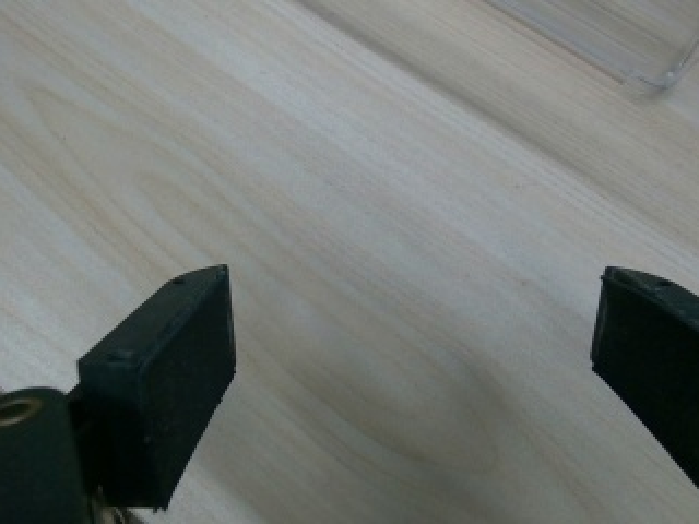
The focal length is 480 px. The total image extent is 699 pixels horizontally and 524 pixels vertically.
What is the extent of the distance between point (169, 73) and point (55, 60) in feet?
0.121

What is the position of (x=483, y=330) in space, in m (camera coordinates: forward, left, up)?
(0.132, -0.038, -0.019)

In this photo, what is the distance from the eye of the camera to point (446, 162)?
14.8cm

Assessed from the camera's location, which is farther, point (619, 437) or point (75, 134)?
point (75, 134)

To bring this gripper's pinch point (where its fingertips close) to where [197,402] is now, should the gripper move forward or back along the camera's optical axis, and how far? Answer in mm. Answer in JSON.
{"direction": "back", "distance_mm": 29}

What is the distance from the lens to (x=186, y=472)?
12.1cm

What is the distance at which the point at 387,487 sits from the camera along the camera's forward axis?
0.393 ft

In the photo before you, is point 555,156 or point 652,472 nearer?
point 652,472

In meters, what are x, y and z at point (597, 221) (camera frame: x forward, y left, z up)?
(0.142, -0.077, 0.012)

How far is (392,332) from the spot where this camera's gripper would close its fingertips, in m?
0.023

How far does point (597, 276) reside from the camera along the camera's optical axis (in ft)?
0.450

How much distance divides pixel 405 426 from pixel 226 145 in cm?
9.9

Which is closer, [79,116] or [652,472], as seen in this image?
[652,472]

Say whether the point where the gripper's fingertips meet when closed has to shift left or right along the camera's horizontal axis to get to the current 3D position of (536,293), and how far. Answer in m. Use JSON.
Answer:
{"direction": "right", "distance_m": 0.040}

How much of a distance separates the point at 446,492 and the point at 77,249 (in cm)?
12.1

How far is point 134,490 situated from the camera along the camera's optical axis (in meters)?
0.069

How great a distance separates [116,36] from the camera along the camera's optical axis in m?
0.160

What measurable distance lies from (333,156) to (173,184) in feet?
0.160

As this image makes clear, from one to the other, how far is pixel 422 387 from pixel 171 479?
72 millimetres

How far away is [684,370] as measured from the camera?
71mm

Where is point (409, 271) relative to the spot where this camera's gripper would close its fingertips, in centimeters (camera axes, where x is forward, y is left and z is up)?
(2.5, -0.3, 0.6)

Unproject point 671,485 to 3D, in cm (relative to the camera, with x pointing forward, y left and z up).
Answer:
(12.0, -8.5, -5.9)

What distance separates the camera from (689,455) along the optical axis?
0.071m

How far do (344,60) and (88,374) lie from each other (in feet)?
0.426

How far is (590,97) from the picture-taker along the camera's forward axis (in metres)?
0.156
